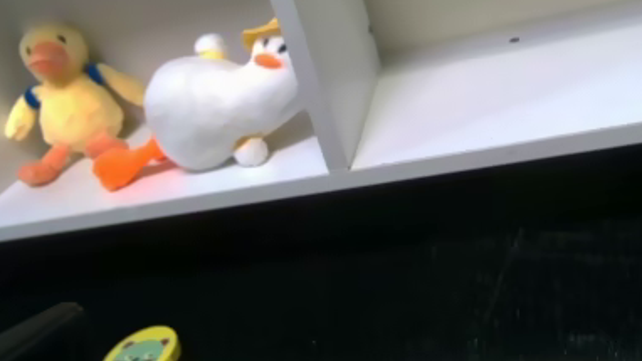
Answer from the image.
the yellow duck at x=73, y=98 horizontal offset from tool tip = left 23.9 cm
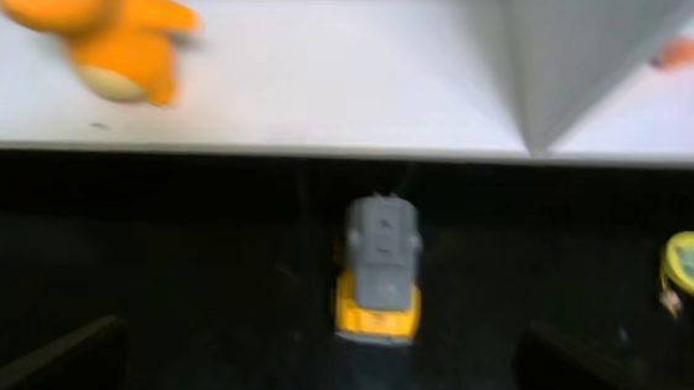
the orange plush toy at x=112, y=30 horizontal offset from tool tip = left 11.8 cm
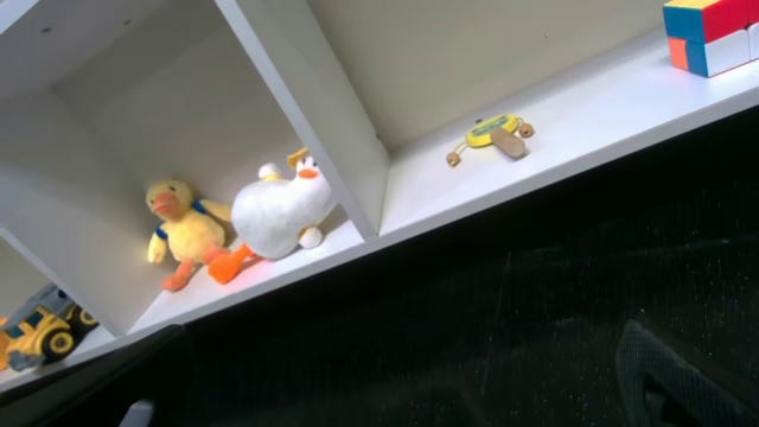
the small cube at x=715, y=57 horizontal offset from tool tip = right 23.3 cm
